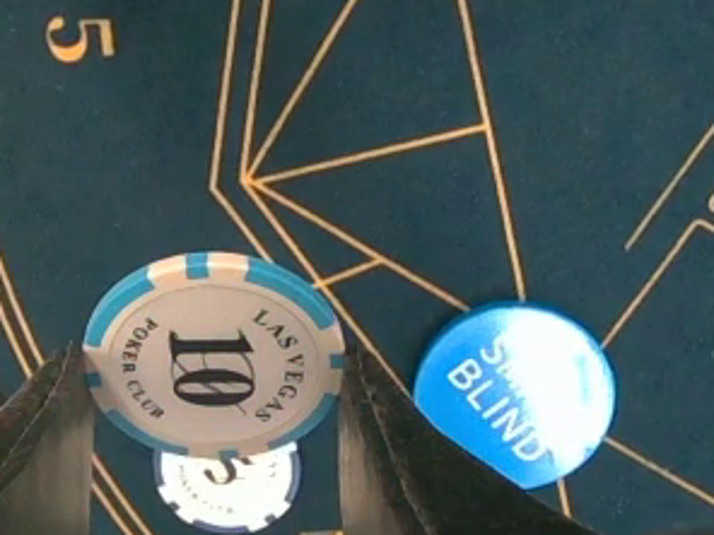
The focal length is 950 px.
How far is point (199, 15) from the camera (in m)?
0.227
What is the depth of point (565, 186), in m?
0.229
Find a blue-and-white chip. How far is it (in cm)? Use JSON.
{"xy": [213, 348], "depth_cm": 13.9}
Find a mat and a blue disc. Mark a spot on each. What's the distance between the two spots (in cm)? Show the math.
Mat: pixel (642, 27), depth ~ 21.8 cm
Blue disc: pixel (514, 391), depth ~ 23.8 cm
Difference across the image ~ 9.1 cm
Depth difference = 23.8 - 21.8 = 2.0 cm
Straight-line distance = sqrt(difference across the image**2 + depth difference**2) = sqrt(9.1**2 + 2.0**2) = 9.3 cm
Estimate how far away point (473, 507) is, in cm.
8.4
